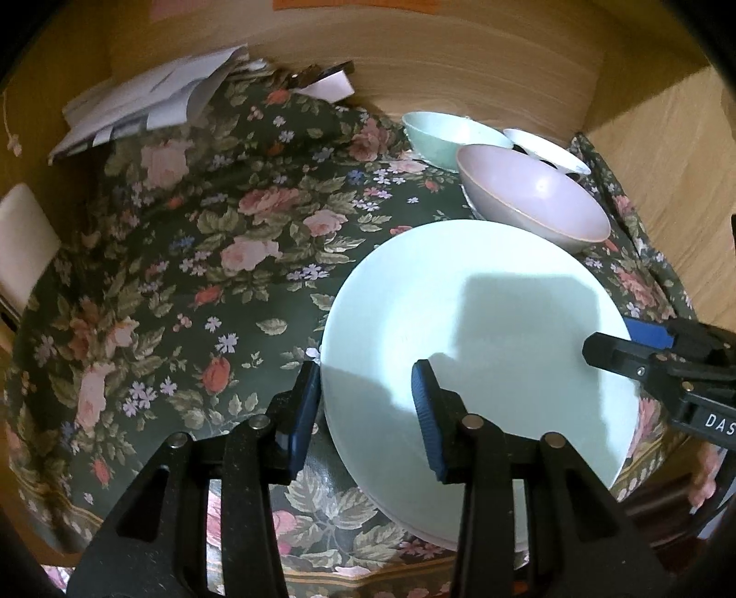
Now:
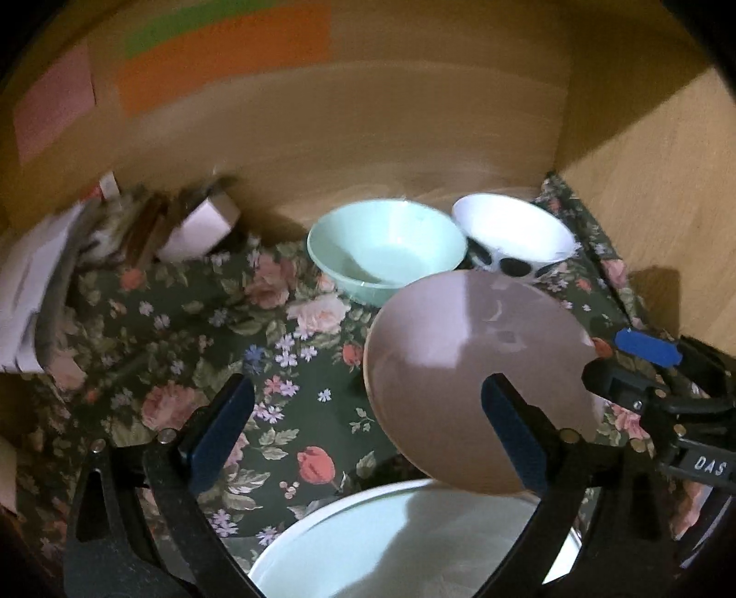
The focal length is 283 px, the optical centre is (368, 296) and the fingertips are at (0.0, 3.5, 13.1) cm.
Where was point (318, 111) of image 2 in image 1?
[422, 42]
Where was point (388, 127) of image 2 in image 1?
[467, 65]
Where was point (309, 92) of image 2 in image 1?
[418, 28]
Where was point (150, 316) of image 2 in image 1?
[279, 128]
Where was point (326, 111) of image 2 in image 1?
[428, 43]
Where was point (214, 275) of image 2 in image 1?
[336, 116]
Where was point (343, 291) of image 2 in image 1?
[421, 160]
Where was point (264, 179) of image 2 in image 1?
[372, 77]
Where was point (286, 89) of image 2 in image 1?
[402, 22]
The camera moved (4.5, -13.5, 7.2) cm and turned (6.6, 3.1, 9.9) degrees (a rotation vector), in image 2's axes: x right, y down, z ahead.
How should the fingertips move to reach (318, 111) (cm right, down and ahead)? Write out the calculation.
Match in image 1: (422, 42)
Lens distortion: too large to triangulate
Depth: about 22.0 cm
Right of the camera: about -4.7 cm
Down from the camera: about -17.3 cm
Offset = (right, down, depth) - fingertips = (-4.7, -17.3, 22.0) - (0.0, 3.5, 13.1) = (-4.7, -20.8, 8.9) cm
Between the fingers? no
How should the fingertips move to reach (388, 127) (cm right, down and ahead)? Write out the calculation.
Match in image 1: (467, 65)
Lens distortion: too large to triangulate
Depth: about 24.9 cm
Right of the camera: about 2.0 cm
Down from the camera: about -17.2 cm
Offset = (right, down, depth) - fingertips = (2.0, -17.2, 24.9) - (0.0, 3.5, 13.1) = (2.0, -20.7, 11.8) cm
Between the fingers? no
